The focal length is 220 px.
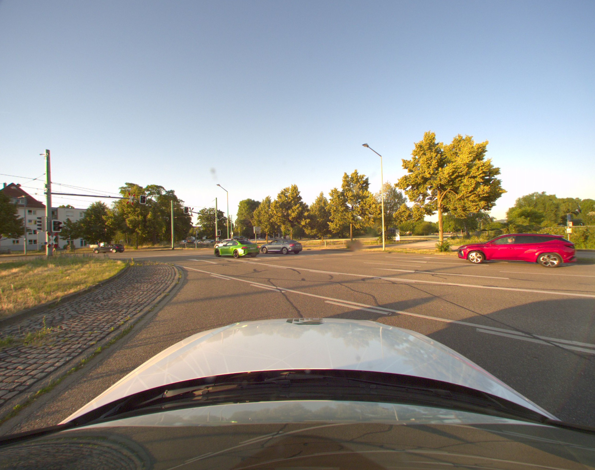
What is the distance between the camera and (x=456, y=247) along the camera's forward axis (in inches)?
869

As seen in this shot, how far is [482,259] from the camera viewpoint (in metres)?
12.1

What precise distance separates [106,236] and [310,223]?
44097mm

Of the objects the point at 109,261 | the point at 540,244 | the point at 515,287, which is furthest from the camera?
the point at 109,261

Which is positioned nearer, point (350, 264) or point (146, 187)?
point (350, 264)

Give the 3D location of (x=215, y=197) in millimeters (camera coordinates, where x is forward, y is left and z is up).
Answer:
(37741, 14574, 6002)

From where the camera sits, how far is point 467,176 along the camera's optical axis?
15927 mm

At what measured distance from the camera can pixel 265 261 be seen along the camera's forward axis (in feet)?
47.0

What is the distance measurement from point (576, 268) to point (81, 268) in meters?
22.9

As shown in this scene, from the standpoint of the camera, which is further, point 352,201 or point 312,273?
point 352,201

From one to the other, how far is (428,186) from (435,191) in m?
1.19

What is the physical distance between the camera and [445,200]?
725 inches

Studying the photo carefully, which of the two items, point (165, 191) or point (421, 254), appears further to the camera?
point (165, 191)

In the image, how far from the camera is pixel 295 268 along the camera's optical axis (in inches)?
431

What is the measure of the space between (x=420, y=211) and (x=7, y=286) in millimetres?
23945

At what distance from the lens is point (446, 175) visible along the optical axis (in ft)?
52.8

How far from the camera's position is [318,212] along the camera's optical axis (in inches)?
1593

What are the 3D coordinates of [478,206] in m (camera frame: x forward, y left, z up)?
(16.32, -12.97, 1.99)

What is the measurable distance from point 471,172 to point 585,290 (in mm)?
12342

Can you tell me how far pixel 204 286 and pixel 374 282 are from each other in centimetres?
555

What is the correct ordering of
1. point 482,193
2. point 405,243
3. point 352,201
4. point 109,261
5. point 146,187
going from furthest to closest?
1. point 146,187
2. point 405,243
3. point 352,201
4. point 482,193
5. point 109,261

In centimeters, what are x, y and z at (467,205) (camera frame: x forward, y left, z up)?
(1694, -1259, 208)

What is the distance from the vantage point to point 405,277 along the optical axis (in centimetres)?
832
